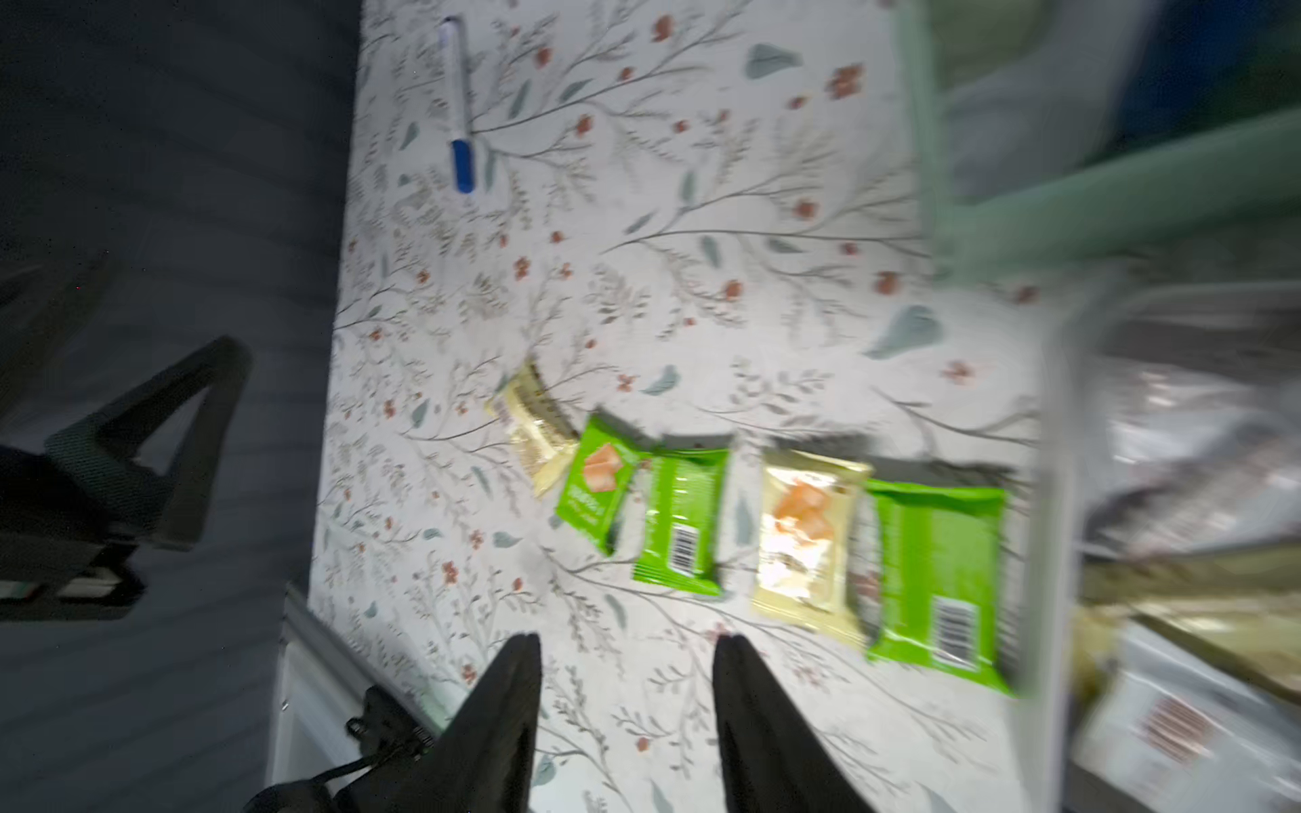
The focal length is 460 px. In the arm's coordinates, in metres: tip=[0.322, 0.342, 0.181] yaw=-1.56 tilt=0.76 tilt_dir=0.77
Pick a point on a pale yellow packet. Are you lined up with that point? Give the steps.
Pale yellow packet: pixel (810, 484)
Where the gripper would land if lowered vertically: (804, 529)
Offset right in the image: about 0.003 m
Offset up in the image: about 0.020 m
Image right, in the arm's axes = (cos(yaw), sin(yaw)) = (cos(-1.56), sin(-1.56)) = (0.011, -1.000)
Image up, in the arm's axes = (-sin(yaw), cos(yaw)) = (1.000, 0.011)
Move = offset right * image right + offset up * image up = 0.003 * (0.011, -1.000) + 0.020 * (1.000, 0.011) = (0.020, -0.003) m
Goal = tip + move = (0.322, 0.342) + (0.020, -0.003) = (0.342, 0.339) m
Length of the move = sqrt(0.020^2 + (-0.003)^2) = 0.02022 m
Lined up (within 0.02 m)? 0.02022 >= 0.02, so no
